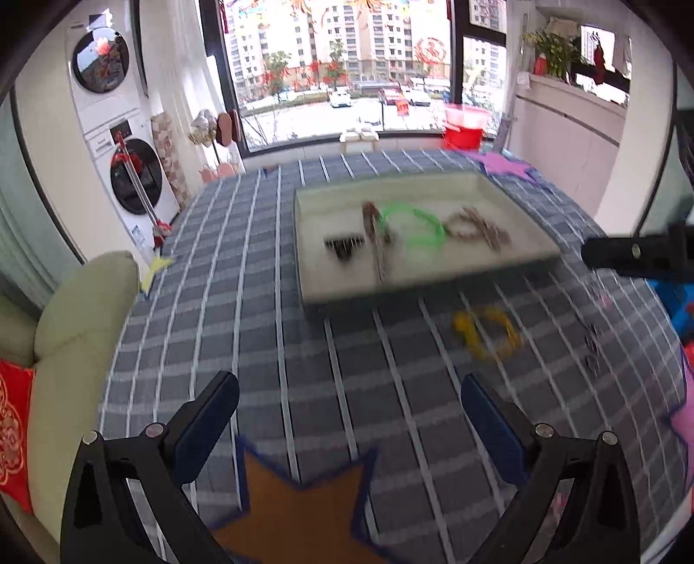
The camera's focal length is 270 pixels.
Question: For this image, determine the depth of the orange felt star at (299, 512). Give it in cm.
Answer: 13.1 centimetres

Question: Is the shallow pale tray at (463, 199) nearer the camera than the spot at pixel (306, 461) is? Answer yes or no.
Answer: no

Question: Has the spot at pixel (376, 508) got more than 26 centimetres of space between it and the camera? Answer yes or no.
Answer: no

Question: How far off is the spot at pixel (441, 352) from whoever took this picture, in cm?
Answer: 20.4 centimetres

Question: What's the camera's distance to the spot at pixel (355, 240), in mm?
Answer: 280 millimetres

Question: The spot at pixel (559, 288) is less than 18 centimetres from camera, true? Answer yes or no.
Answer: no

